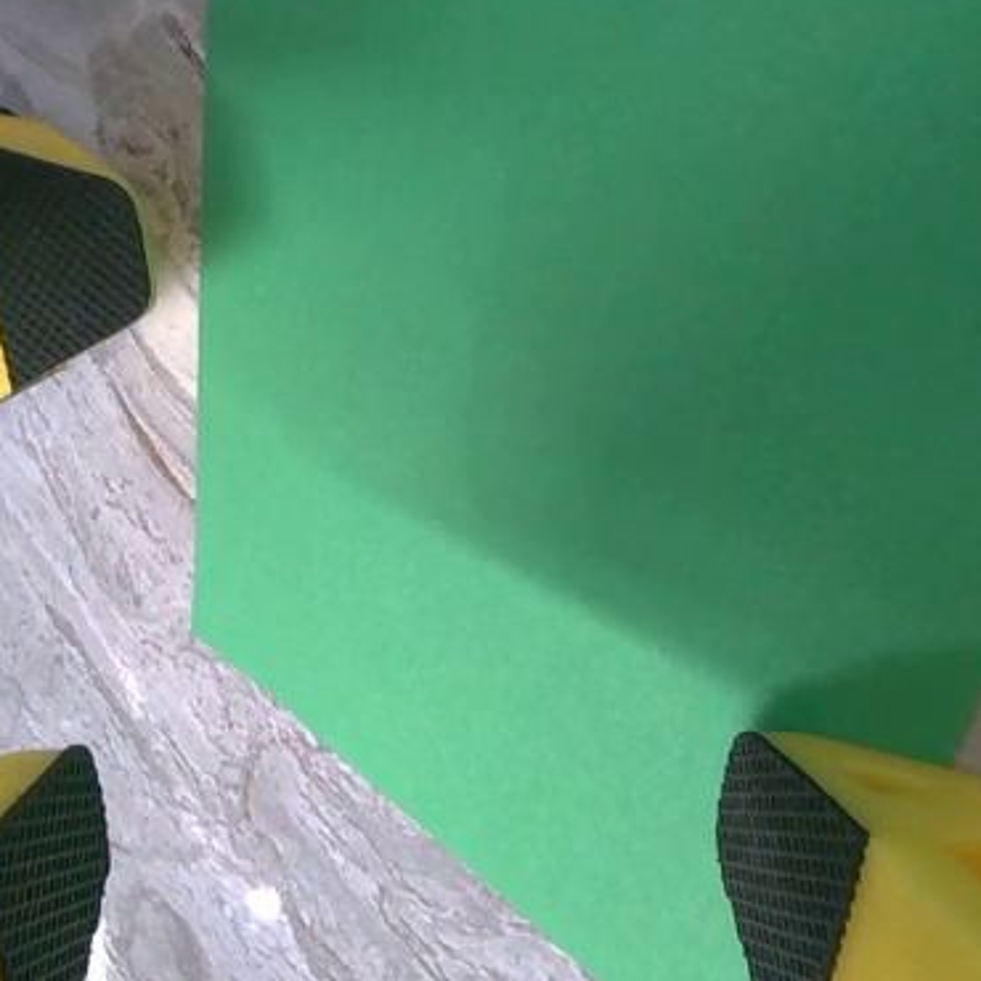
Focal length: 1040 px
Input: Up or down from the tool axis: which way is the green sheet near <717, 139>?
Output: Move the gripper up.
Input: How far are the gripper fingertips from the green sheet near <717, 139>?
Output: Estimated at 2.4 in.
